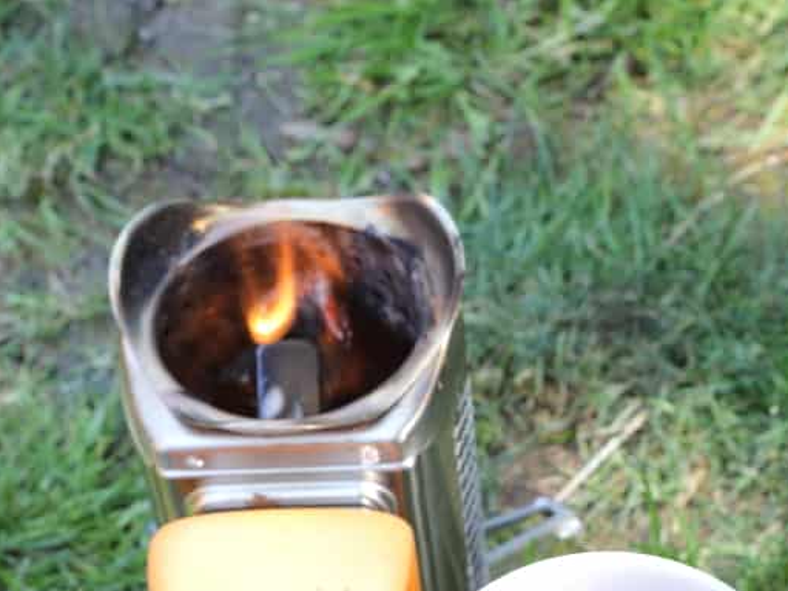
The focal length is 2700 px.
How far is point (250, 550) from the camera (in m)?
0.708
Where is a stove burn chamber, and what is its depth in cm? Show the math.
Position in the image: (332, 443)
Opposite edges: (113, 250), (483, 514)
Apparent size = √((483 - 113)² + (514 - 250)²) = 455 px
Real size ≈ 12.5 cm
Depth = focal length × real size / apparent size = 2700 × 12.5 / 455 = 74.2 cm
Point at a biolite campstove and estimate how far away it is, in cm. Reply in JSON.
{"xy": [304, 500], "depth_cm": 73.8}
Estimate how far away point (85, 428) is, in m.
0.953
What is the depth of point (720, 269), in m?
0.988
